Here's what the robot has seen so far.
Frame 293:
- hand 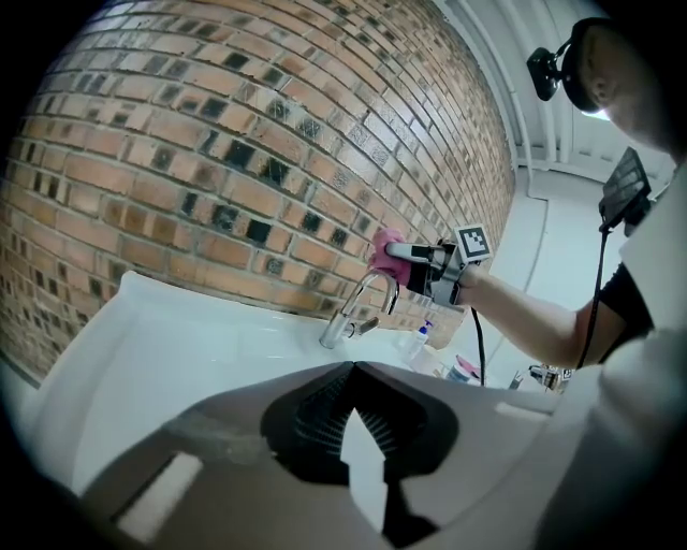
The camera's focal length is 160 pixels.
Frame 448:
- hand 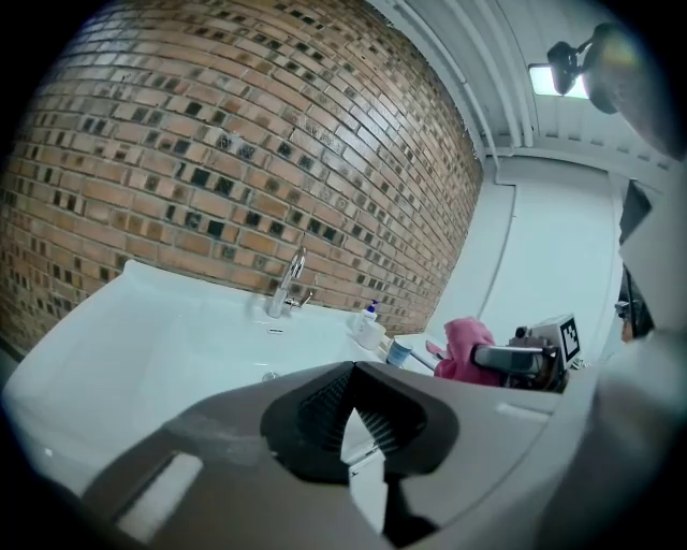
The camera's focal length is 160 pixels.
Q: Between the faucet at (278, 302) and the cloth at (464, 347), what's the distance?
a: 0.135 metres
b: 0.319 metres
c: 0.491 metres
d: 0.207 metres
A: c
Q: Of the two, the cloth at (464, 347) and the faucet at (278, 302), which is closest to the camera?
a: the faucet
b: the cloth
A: b
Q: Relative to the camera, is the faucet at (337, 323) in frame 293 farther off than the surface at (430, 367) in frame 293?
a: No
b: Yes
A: a
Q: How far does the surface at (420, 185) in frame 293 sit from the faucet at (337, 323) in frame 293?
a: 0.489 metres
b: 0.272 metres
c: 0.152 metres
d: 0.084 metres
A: a
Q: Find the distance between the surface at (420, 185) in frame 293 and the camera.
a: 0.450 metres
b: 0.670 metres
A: a
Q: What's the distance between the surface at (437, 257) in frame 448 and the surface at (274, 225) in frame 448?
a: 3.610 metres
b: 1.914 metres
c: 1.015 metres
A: c
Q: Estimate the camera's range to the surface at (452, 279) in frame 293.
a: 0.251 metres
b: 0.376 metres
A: a
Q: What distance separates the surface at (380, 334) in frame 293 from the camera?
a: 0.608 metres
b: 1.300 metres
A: a
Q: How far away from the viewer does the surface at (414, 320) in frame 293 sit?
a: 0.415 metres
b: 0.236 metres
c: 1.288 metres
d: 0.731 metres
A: d
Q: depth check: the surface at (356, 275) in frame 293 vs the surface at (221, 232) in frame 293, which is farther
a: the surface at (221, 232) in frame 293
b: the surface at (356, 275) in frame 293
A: b
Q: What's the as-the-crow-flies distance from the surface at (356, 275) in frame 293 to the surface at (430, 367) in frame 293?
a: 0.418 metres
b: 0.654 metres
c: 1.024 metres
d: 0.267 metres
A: a
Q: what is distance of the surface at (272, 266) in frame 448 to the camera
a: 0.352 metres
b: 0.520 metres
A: b
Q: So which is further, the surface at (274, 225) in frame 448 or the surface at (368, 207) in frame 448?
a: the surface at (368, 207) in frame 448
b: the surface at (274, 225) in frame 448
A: a
